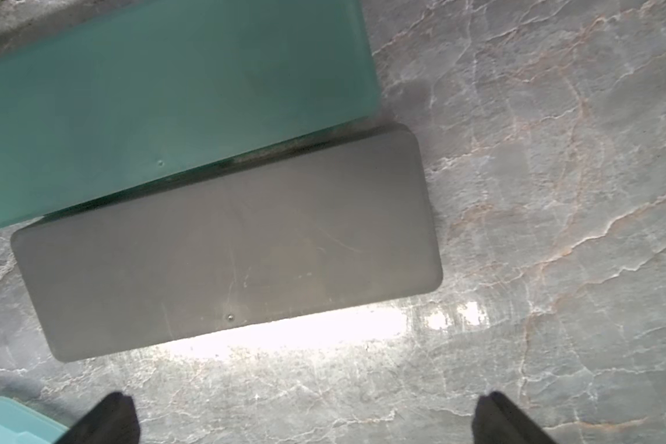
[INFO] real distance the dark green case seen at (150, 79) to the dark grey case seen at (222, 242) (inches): 3
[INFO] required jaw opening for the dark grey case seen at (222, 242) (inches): 3
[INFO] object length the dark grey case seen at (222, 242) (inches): 7
